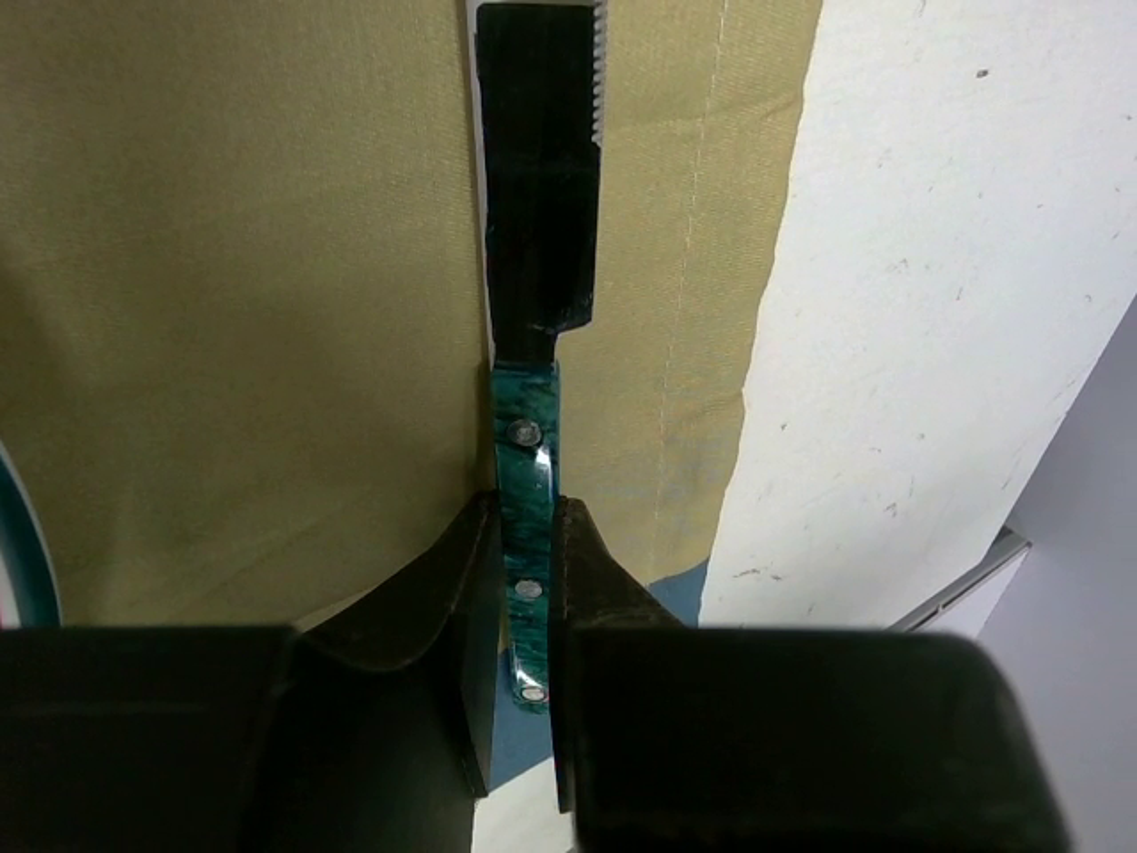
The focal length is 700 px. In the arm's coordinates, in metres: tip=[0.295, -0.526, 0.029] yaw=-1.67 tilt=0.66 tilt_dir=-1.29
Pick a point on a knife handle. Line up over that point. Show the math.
Knife handle: pixel (528, 454)
Where the gripper would land: (530, 511)
Gap right in the image ≈ -0.003 m
Gap up in the image ≈ 0.021 m
Image right, in the arm's axes = (cos(yaw), sin(yaw)) = (cos(-1.67), sin(-1.67)) = (-0.099, -0.995)
Image up, in the arm's axes = (-sin(yaw), cos(yaw)) = (0.995, -0.099)
Move = gap right · image right + gap up · image up = -0.003 · (-0.099, -0.995) + 0.021 · (0.995, -0.099) = (0.021, 0.001) m
New position = tip + move = (0.295, -0.526) + (0.021, 0.001) = (0.316, -0.525) m
Length of the move = √(0.021² + 0.001²) = 0.021 m
Lined up before moving (within 0.02 m)? 0.021 ≥ 0.02, so no
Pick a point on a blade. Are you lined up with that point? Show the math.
Blade: pixel (537, 198)
Where the gripper would land: (530, 511)
Gap right in the image ≈ 0.001 m
Gap up in the image ≈ 0.068 m
Image right, in the arm's axes = (cos(yaw), sin(yaw)) = (cos(-1.67), sin(-1.67)) = (-0.099, -0.995)
Image up, in the arm's axes = (-sin(yaw), cos(yaw)) = (0.995, -0.099)
Move = gap right · image right + gap up · image up = 0.001 · (-0.099, -0.995) + 0.068 · (0.995, -0.099) = (0.068, -0.008) m
New position = tip + move = (0.295, -0.526) + (0.068, -0.008) = (0.363, -0.534) m
Length of the move = √(0.068² + (-0.008)²) = 0.068 m
Lined up (within 0.02 m)? 0.068 ≥ 0.02, so no
